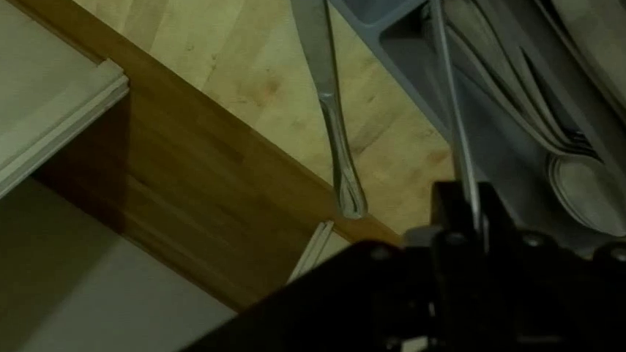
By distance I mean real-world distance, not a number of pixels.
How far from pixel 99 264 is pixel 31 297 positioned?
0.308m

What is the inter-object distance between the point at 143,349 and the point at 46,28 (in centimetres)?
140.1

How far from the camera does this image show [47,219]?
257.6cm

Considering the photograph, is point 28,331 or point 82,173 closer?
point 28,331

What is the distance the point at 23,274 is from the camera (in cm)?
239.7

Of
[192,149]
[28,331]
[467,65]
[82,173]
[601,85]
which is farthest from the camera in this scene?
[82,173]

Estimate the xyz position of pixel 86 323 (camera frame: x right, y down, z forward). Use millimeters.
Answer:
(-967, 634, 2428)

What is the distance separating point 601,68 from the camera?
0.267 m

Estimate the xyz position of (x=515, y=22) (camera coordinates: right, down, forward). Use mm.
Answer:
(95, -73, 244)

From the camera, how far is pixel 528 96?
0.948 ft

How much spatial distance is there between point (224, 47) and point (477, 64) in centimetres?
18.3

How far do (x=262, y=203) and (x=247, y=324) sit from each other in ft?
6.811

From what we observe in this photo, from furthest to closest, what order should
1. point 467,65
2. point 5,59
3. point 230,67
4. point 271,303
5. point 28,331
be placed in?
1. point 28,331
2. point 5,59
3. point 230,67
4. point 467,65
5. point 271,303

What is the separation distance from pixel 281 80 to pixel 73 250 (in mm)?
2453

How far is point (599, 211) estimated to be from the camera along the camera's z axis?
0.298 meters

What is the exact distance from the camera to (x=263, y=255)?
2410 millimetres

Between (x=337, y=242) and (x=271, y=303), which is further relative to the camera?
(x=337, y=242)

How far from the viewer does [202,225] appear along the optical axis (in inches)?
96.47

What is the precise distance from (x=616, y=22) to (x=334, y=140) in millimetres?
205

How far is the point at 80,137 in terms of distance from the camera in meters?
2.369

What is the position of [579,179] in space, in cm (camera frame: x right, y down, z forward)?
(15.4, 0.2, 29.8)

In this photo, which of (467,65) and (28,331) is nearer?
(467,65)

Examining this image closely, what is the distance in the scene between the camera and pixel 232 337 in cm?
9.6
